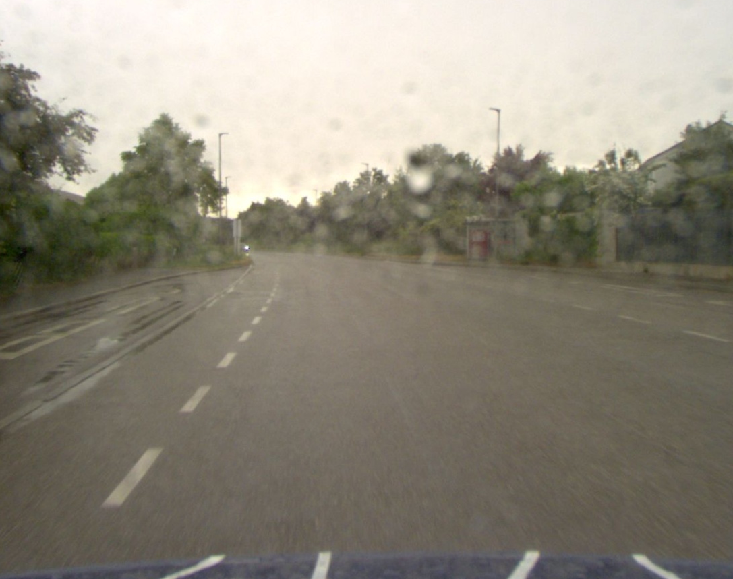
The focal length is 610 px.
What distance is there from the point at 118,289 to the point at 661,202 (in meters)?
19.1

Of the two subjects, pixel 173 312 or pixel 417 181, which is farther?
pixel 417 181

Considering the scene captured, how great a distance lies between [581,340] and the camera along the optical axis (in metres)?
9.91

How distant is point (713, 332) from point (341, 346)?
19.8ft

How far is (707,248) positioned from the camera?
19.2 m

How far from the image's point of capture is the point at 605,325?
11421mm

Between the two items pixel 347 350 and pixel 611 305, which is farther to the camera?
pixel 611 305

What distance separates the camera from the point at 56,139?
11.6 metres

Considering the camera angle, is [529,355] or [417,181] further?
[417,181]

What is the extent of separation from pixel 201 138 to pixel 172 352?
4446 cm

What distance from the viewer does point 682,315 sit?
41.6 feet

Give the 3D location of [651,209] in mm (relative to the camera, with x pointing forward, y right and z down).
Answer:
(22674, 10124, -2942)

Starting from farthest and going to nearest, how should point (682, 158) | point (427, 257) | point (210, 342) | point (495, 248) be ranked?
point (682, 158) → point (427, 257) → point (495, 248) → point (210, 342)

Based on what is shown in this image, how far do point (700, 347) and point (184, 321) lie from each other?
30.0 feet

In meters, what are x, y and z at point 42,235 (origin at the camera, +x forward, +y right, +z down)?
(16.28, -8.97, -1.49)

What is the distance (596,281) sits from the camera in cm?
2093

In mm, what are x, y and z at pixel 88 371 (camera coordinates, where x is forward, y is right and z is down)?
(7691, -3576, 1040)

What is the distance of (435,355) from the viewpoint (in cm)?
895

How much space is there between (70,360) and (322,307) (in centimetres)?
755

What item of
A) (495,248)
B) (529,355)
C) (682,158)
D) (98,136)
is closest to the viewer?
(529,355)

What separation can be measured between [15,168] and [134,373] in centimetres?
637

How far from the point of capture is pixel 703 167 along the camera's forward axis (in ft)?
154

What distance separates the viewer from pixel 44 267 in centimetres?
1681
